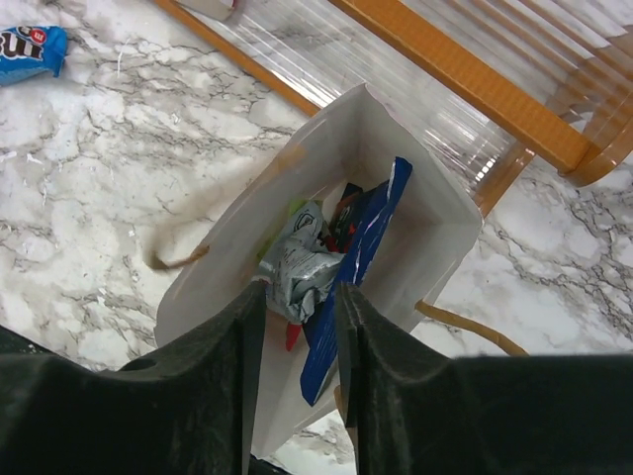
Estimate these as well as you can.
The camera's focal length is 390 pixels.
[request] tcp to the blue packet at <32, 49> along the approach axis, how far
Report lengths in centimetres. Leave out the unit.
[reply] 29
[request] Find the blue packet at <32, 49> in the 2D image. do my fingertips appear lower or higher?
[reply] lower
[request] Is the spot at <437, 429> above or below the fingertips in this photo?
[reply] below
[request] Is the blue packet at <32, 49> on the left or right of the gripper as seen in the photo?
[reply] left
